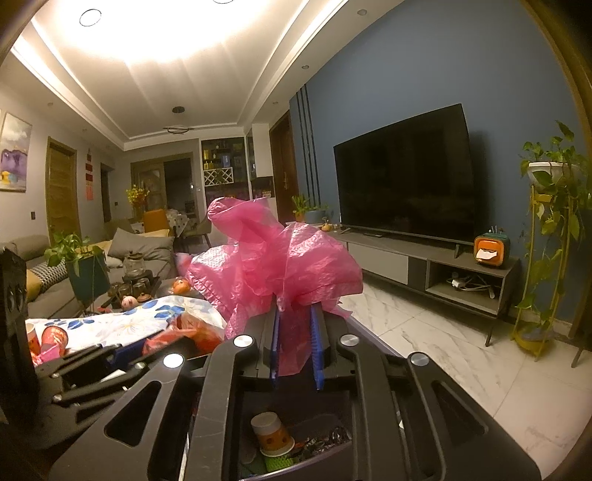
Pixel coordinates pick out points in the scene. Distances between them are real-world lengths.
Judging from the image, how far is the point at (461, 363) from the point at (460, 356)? 55 millimetres
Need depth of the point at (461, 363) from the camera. 730 millimetres
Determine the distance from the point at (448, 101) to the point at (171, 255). 2577 millimetres
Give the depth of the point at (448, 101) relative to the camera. 1060 millimetres
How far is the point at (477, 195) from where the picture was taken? 1073 millimetres
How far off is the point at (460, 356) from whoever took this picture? 779 millimetres
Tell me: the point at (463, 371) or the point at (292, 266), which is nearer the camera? the point at (292, 266)
